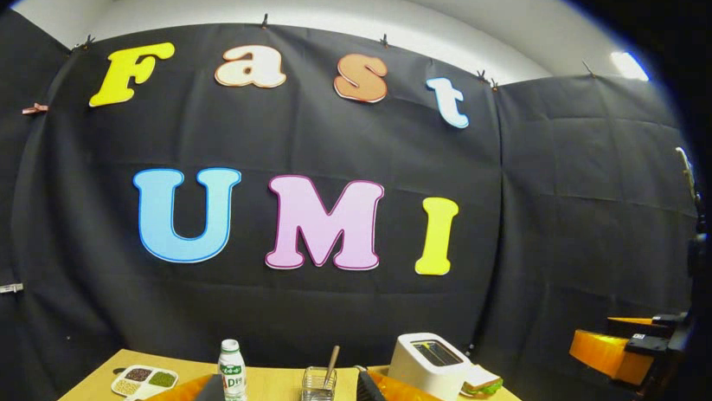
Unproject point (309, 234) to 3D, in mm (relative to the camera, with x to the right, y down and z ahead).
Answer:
(-135, 111, 790)

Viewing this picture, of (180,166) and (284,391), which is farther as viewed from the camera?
(180,166)

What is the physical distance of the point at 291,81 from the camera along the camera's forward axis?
835 millimetres

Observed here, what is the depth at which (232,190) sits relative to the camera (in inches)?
28.88

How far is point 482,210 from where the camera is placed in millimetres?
988

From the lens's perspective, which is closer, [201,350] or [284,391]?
[284,391]

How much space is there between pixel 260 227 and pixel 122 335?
2.021ft

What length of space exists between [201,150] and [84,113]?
0.54 m

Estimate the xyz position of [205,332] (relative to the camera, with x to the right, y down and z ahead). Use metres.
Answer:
(-0.440, 0.441, 0.647)

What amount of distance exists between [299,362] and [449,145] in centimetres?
100.3

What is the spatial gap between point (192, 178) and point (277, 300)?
0.48 m

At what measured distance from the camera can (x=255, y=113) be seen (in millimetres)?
784

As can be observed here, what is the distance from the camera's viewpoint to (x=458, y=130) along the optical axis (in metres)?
1.02

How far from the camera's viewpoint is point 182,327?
62.3 centimetres

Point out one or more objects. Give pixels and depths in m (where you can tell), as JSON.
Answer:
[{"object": "sandwich", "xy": [484, 382], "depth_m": 0.483}, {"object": "divided dish", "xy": [144, 382], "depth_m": 0.367}, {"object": "bottle", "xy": [232, 372], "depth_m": 0.411}, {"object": "wire basket", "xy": [317, 391]}, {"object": "toaster", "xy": [429, 363], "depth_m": 0.452}]

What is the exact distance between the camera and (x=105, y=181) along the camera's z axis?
60.0 centimetres

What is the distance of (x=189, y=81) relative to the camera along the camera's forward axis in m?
0.72

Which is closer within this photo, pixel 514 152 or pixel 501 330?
pixel 501 330
